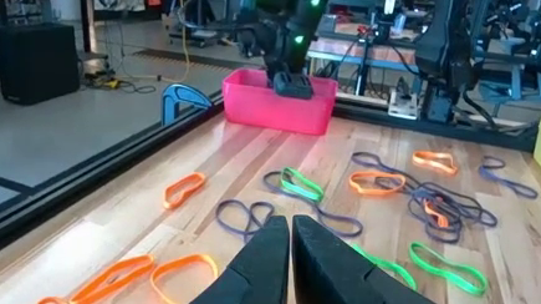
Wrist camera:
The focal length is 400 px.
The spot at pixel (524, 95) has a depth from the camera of 2.48 meters.
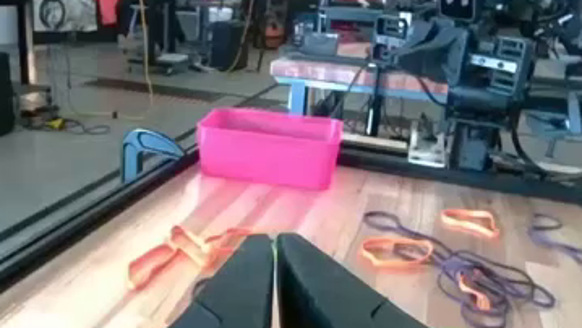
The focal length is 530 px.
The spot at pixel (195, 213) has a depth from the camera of 0.57 meters.
